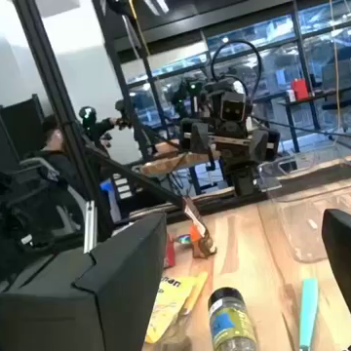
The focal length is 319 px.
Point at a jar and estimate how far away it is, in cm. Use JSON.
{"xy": [228, 317], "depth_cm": 32.7}
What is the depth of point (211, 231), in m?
0.674
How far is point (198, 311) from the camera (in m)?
0.423
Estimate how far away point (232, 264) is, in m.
0.516
